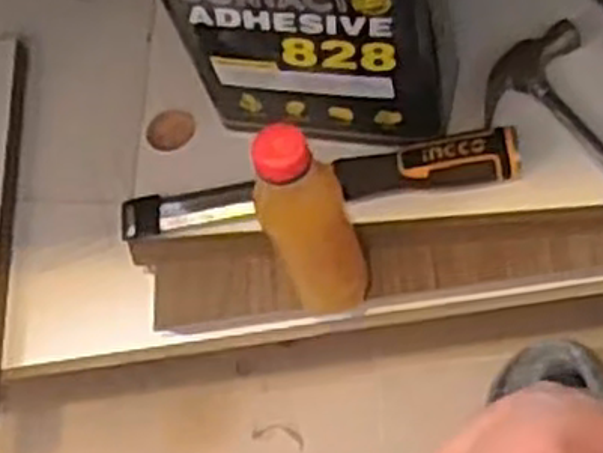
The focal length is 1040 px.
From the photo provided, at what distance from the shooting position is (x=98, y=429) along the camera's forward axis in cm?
88.4

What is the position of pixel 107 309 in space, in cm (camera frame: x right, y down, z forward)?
(-13.6, 6.0, 78.6)

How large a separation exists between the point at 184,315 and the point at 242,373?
0.16 meters

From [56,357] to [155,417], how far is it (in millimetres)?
130

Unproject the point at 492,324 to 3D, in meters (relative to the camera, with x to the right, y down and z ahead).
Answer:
(0.156, 0.080, 0.831)

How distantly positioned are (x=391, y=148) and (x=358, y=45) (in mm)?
93

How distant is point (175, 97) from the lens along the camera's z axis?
0.81m

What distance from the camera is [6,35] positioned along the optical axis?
89.9cm

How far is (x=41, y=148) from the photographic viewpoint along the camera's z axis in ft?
2.79

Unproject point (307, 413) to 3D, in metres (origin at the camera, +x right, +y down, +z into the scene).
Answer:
(0.007, 0.150, 0.846)

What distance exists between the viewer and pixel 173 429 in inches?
34.16

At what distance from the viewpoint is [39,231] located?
2.696ft

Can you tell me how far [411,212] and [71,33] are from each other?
0.36m

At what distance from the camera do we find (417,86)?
69.5 centimetres

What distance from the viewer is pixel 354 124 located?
2.339 ft

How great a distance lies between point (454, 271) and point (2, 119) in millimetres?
379

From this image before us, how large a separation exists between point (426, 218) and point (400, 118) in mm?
71

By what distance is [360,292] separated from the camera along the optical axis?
695 mm
